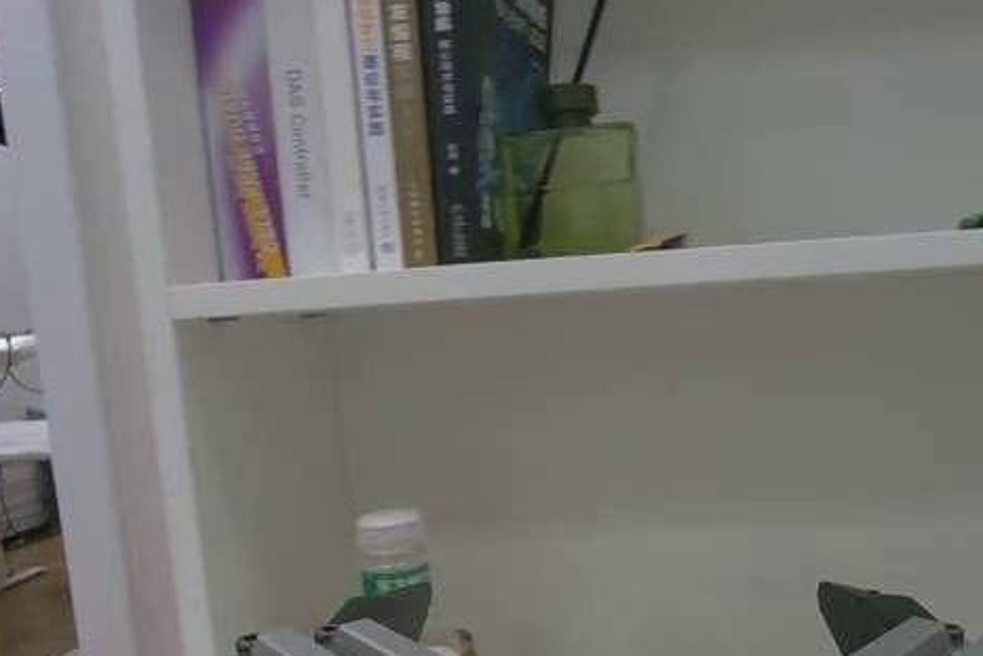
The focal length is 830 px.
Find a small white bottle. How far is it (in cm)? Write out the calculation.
Position in the image: (391, 534)
Endpoints: (360, 555), (427, 548)
Size in the image = sqrt((427 - 360)^2 + (555 - 548)^2) = 67 px
Physical size: about 3.9 cm
Depth = focal length * physical size / size in the image = 830 * 3.9 / 67 = 48.3 cm
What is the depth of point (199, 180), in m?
0.485
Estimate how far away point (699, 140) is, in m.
0.649
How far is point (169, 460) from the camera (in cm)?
45.5
